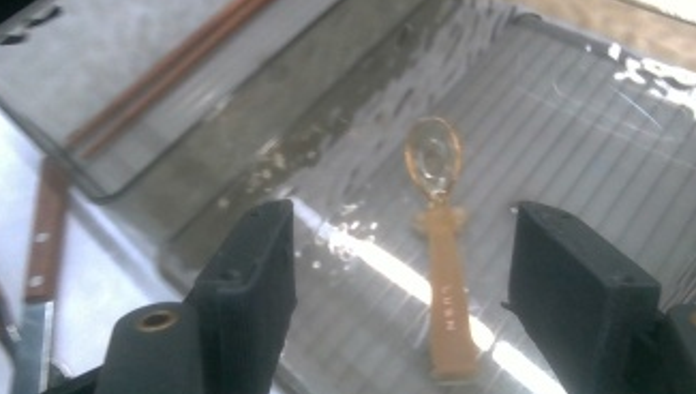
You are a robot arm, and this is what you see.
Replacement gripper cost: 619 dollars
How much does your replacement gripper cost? The replacement gripper costs 619 dollars.
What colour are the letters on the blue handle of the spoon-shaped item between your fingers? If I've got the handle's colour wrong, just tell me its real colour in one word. Tan
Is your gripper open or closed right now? Open
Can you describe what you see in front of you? I see a small tan spoon-shaped item with a clear amber bowl lying between two dark gripper fingers on a shiny, ridged clear surface, with a clear container, thin reddish-brown sticks and a brown-handled utensil off to the left.
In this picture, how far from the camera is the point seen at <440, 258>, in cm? 21.6
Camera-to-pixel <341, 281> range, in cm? 22.8
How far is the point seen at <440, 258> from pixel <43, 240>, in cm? 21.8
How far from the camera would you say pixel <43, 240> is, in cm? 26.3
